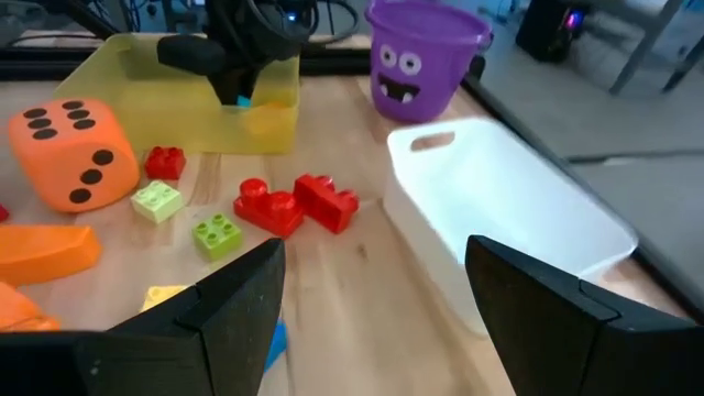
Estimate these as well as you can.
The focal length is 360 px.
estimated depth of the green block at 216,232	316 millimetres
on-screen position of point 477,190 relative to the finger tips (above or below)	above
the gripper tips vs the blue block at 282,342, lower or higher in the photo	higher
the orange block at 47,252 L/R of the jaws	left
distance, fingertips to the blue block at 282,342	176 millimetres
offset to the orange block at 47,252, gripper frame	243 millimetres to the left; 81 millimetres down; 142 millimetres forward
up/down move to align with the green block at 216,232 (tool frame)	86 millimetres down
